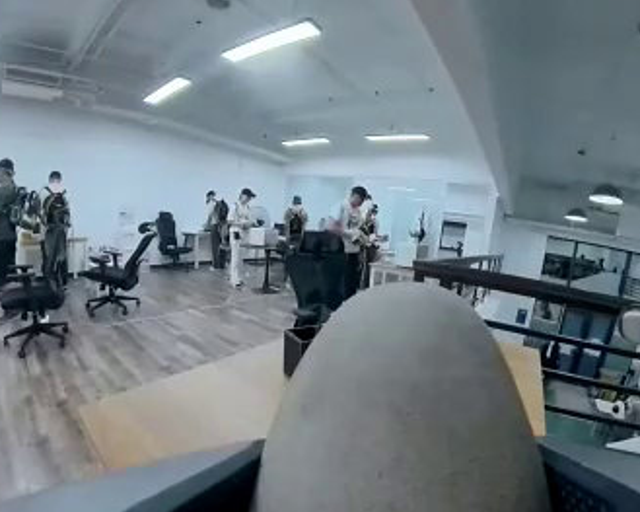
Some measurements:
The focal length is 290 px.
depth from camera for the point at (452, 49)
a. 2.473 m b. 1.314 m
b
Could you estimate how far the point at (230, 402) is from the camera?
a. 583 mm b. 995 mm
a
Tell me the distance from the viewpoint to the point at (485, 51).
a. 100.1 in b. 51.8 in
b
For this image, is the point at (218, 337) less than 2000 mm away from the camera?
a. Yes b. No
b
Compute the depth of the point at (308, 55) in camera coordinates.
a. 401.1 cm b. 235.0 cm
a
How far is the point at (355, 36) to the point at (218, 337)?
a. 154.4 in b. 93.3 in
a
